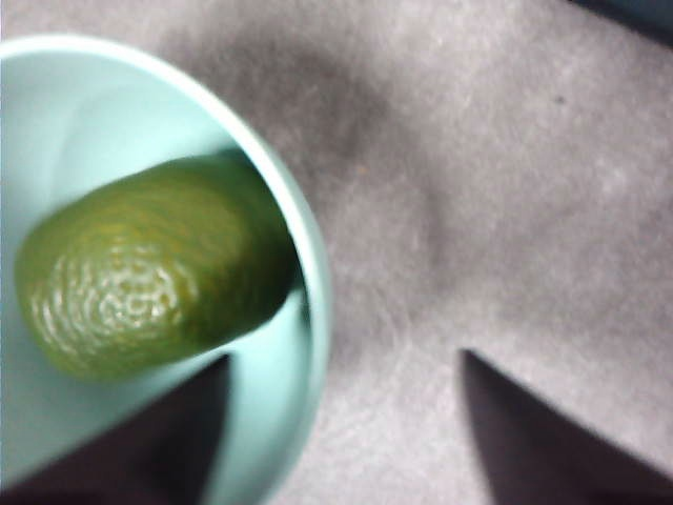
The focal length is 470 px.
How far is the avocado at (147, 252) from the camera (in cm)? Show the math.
True size ≈ 4.3 cm
Edge pixels: (120, 179), (187, 357)
Apparent size = √((187 - 120)² + (357 - 179)²) = 190 px
Distance = focal length × true size / apparent size = 470 × 4.3 / 190 = 10.6 cm
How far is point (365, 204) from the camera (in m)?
0.145
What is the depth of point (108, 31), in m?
0.157
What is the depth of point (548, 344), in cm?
13.8
